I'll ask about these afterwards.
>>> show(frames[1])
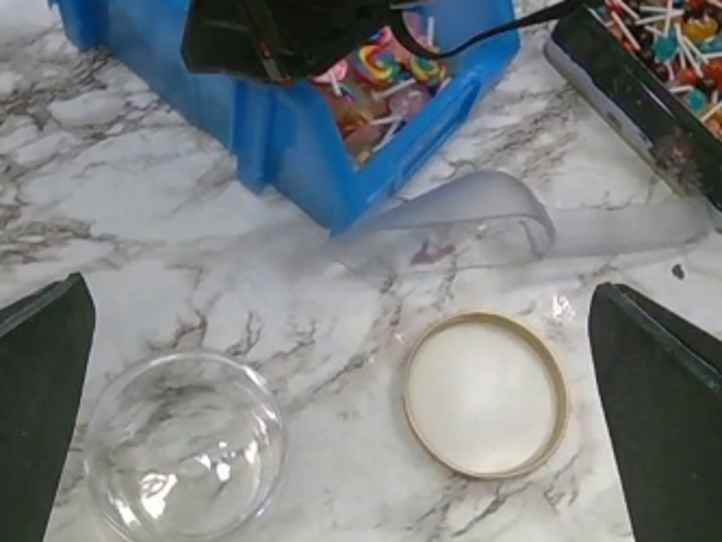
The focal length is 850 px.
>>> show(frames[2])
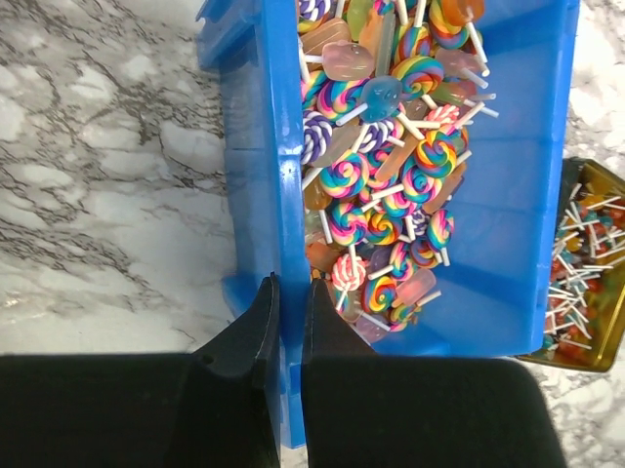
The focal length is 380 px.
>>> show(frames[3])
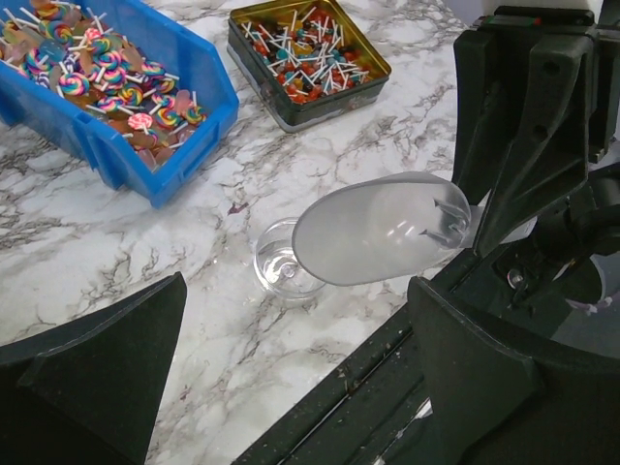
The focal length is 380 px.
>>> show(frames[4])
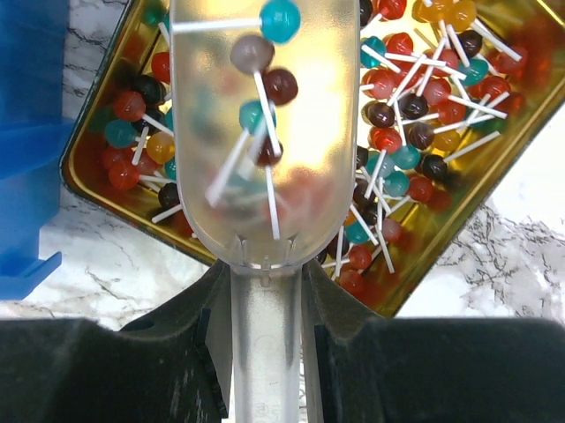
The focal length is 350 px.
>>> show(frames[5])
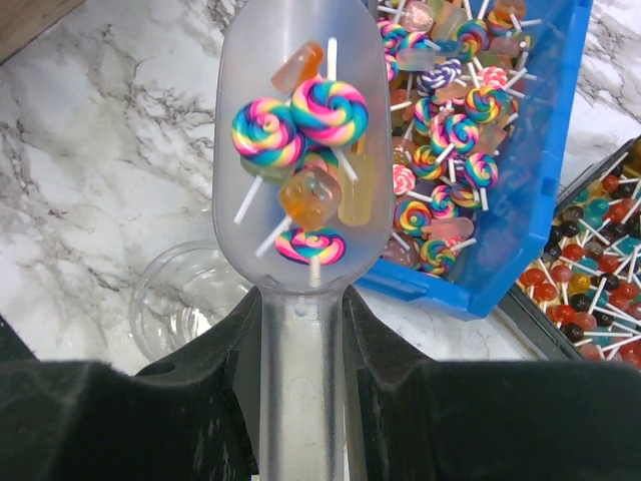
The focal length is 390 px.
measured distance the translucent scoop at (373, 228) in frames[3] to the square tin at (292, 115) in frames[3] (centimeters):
33.5
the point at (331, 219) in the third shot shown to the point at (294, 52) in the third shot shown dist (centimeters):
46.0
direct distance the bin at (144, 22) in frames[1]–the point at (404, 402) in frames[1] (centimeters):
23.1
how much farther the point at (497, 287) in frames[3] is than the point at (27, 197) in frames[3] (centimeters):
10.2
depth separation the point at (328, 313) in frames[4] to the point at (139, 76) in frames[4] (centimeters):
8.1
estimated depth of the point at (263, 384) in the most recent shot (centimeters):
11.0
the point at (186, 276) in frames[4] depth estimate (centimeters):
21.6
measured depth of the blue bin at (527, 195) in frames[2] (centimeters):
20.4
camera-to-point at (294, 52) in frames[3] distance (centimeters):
54.3
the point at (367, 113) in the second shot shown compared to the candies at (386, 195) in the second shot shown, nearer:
point at (367, 113) in the second shot shown
